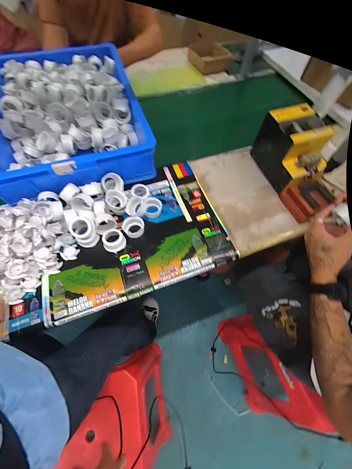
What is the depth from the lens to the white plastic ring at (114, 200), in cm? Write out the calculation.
Edge pixels: (115, 190), (115, 213)
Real size parallel to the image plane ≈ 6.0 cm
Size in the image = 213 - 190 = 23 px
Focal length ≈ 200 px
Depth = focal length * real size / size in the image = 200 * 6.0 / 23 = 52.2 cm
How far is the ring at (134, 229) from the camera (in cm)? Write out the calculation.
Edge pixels: (121, 226), (144, 226)
Real size parallel to the image plane ≈ 5.9 cm
Size in the image = 144 - 121 = 23 px
Depth = focal length * real size / size in the image = 200 * 5.9 / 23 = 51.3 cm
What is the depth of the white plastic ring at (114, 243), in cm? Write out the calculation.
Edge pixels: (114, 228), (114, 254)
Real size parallel to the image plane ≈ 6.1 cm
Size in the image = 254 - 228 = 26 px
Depth = focal length * real size / size in the image = 200 * 6.1 / 26 = 46.9 cm
